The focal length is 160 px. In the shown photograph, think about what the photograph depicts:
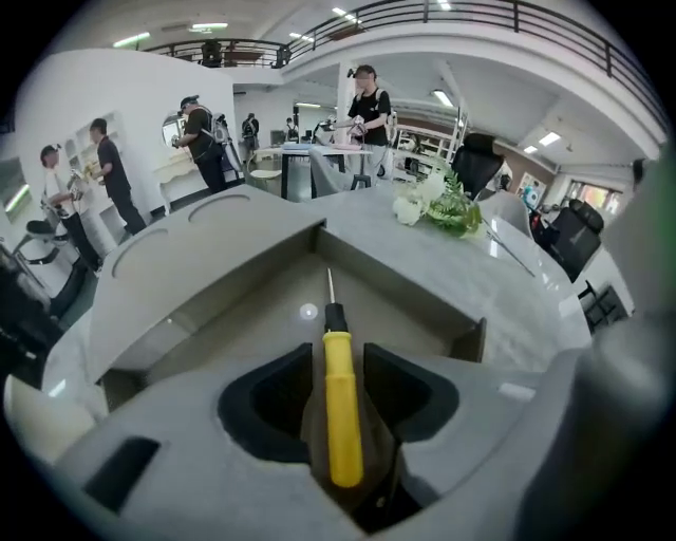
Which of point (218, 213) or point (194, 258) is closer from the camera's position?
point (194, 258)

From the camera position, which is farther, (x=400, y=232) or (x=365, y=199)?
(x=365, y=199)

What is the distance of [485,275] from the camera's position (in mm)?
193

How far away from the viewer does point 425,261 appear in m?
0.20

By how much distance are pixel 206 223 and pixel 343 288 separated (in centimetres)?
17.7

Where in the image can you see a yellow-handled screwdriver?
(340, 412)

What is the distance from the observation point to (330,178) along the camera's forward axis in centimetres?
59.4

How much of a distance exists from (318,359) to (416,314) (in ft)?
0.31

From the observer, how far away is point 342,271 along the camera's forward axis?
0.17m

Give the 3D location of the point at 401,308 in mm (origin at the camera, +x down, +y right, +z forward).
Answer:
(38, 59, 141)

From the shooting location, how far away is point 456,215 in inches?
9.77

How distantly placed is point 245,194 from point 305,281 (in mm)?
166

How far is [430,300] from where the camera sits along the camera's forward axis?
0.12 m

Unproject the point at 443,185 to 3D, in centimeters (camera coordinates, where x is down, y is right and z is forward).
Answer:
(-14.0, 17.9, 22.7)

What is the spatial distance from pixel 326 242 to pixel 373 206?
206mm

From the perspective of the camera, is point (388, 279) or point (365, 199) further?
point (365, 199)

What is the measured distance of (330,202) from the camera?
32.4cm

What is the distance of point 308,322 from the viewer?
0.13 meters
